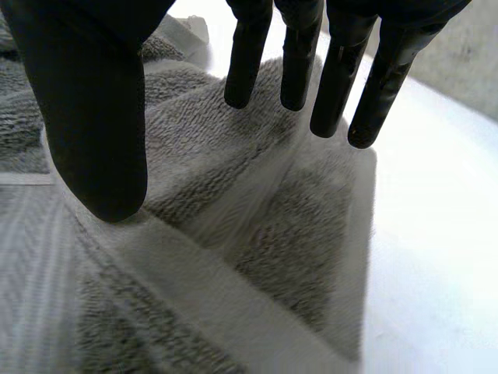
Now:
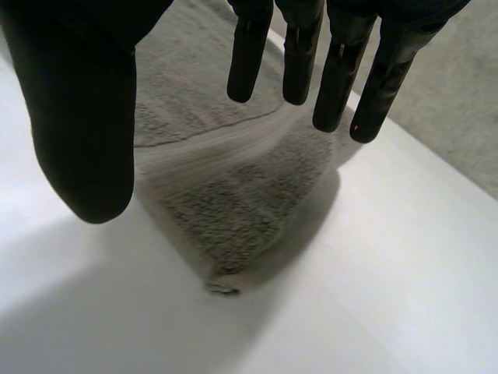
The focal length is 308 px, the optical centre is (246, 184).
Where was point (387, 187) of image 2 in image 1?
[484, 197]
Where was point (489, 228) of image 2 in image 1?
out of view
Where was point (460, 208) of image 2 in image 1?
out of view
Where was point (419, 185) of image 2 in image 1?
out of view
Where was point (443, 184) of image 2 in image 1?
out of view
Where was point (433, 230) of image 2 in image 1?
out of view
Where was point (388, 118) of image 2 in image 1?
[468, 108]
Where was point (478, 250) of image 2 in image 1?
out of view
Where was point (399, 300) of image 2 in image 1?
out of view
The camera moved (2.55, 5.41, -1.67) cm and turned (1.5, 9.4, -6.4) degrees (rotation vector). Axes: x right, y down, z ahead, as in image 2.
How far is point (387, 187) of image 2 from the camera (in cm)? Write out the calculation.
In image 1: (484, 197)
Lens distortion: small
Without the rotation = (484, 197) rotated by (-1.5, -9.4, 6.4) degrees = (409, 225)
Disparity in y = 225 - 187 = 38 px
Pixels from centre = 225 - 184 = 41 px
Depth = (focal length × move down - pixels from centre × move ahead) / disparity = (308 × 5.41 - 41 × (-1.67)) / 38 = (1666.28 - (-68.47)) / 38 = 1734.75 / 38 = 45.7 cm
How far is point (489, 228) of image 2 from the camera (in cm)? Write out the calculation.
In image 1: out of view, so can't triangulate
Estimated depth ≈ 49.2 cm
